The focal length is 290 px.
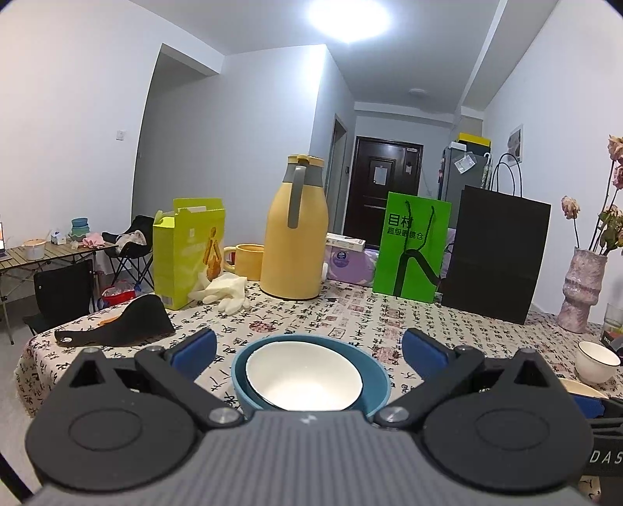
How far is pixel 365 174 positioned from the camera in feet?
16.844

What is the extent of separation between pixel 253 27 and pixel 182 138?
1764 millimetres

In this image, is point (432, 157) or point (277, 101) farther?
point (432, 157)

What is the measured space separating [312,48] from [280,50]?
15.97 inches

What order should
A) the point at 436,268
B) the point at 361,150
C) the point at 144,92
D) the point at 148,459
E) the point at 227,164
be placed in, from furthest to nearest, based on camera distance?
1. the point at 361,150
2. the point at 227,164
3. the point at 144,92
4. the point at 436,268
5. the point at 148,459

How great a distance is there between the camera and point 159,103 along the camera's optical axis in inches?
136.92

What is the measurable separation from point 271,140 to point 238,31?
4.818 ft

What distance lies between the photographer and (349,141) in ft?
15.775

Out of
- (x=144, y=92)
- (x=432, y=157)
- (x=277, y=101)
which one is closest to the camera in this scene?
(x=144, y=92)

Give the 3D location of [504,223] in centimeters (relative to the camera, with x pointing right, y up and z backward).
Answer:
(52.2, 9.7, -65.1)

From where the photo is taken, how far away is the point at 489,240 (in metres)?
0.676

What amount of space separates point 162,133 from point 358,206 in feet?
11.714

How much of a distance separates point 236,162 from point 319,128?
1061mm

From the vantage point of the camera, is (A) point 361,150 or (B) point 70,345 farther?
(A) point 361,150

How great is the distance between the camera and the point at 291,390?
11.93 inches

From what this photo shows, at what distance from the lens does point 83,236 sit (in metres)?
1.762

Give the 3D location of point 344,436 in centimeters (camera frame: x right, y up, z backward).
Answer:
(0.8, -3.9, -5.5)

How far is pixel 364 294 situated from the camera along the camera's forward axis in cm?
77.7

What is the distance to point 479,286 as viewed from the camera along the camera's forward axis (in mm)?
698

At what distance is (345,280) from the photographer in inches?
33.72

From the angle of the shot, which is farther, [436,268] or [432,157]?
[432,157]

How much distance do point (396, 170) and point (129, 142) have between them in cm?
431.6

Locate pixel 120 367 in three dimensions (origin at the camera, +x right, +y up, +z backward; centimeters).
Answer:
(-6.5, -3.7, -8.0)
